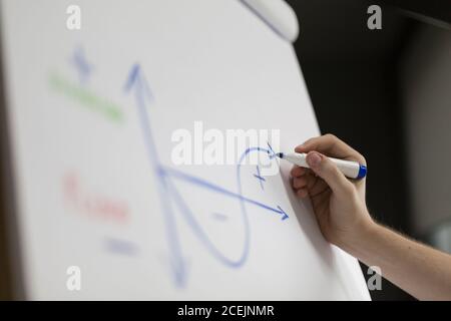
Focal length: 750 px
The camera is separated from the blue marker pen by 97.7 cm.
